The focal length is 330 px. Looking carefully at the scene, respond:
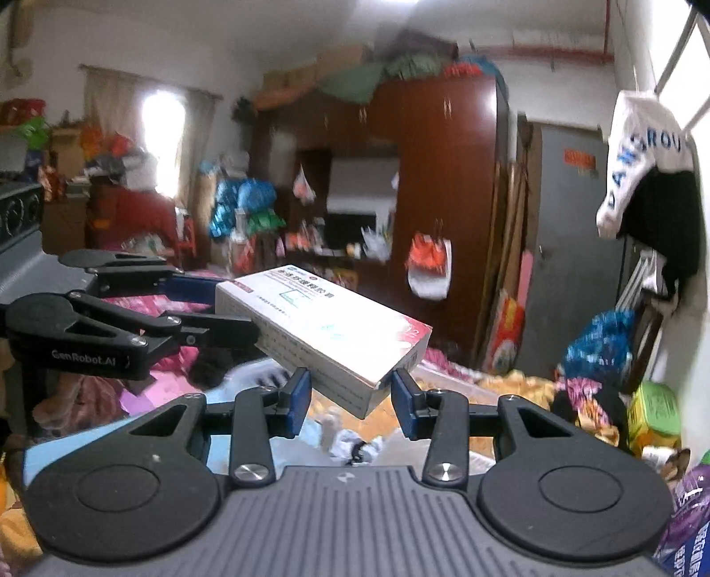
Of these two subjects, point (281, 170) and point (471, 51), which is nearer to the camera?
point (471, 51)

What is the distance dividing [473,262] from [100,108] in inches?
150.22

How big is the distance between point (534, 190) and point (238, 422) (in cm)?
283.4

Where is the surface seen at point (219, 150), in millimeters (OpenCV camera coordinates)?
(-1574, -1737, 3483)

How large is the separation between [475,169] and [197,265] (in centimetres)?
289.1

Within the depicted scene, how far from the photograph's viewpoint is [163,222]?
2763 millimetres

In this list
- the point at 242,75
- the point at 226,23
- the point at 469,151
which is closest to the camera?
the point at 469,151

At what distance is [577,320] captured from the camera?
2.150 metres

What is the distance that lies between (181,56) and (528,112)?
3769 millimetres

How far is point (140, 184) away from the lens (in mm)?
2526

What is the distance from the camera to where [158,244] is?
8.659 ft

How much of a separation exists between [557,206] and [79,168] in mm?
4009

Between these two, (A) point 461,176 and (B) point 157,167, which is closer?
(A) point 461,176

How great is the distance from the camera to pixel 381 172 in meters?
3.108

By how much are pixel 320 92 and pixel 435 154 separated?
1.426 metres

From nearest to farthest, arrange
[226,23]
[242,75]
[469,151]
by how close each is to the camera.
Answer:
[469,151] < [226,23] < [242,75]

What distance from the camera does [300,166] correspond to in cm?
314.7

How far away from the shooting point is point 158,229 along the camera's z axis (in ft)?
8.871

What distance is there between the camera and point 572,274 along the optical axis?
215.0 centimetres

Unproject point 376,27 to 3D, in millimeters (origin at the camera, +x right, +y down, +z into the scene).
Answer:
(272, -2752, 2570)

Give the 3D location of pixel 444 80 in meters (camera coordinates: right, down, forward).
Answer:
(0.755, -1.727, 2.177)

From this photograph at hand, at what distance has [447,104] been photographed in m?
2.204

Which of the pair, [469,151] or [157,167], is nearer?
[469,151]
